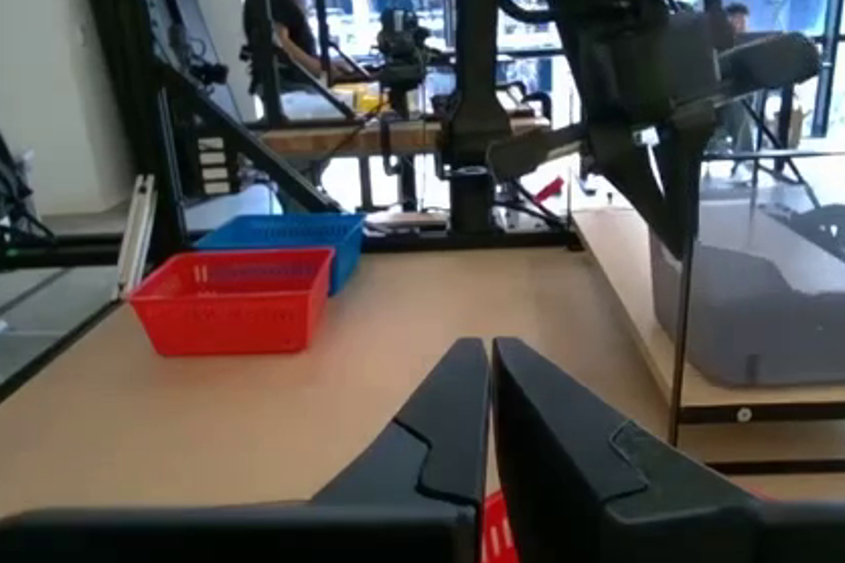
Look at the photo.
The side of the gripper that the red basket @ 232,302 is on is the left.
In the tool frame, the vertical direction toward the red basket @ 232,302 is down.
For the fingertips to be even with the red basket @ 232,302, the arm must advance 381 millimeters.
